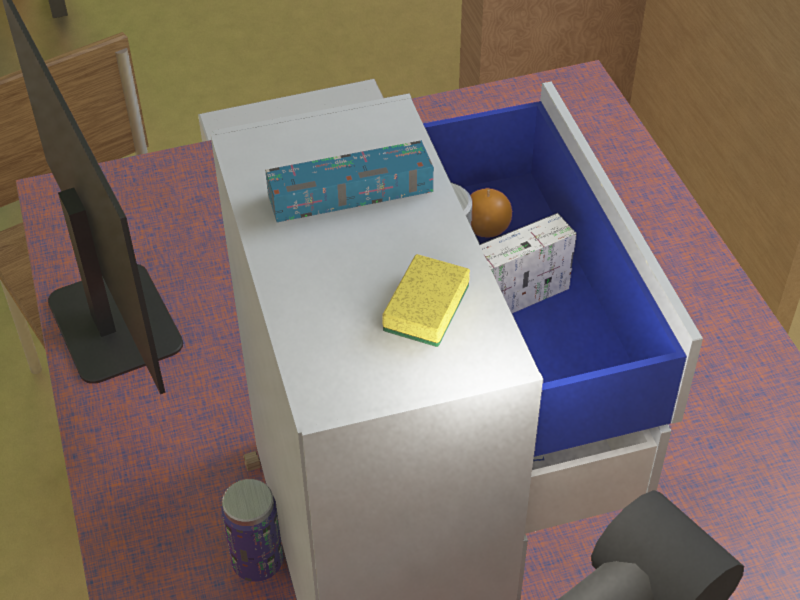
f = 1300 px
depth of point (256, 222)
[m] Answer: 1.41 metres.
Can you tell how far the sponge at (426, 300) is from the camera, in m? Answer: 1.29 metres.
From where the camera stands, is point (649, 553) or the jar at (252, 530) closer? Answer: Point (649, 553).
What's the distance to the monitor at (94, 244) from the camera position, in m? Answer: 1.96 metres.
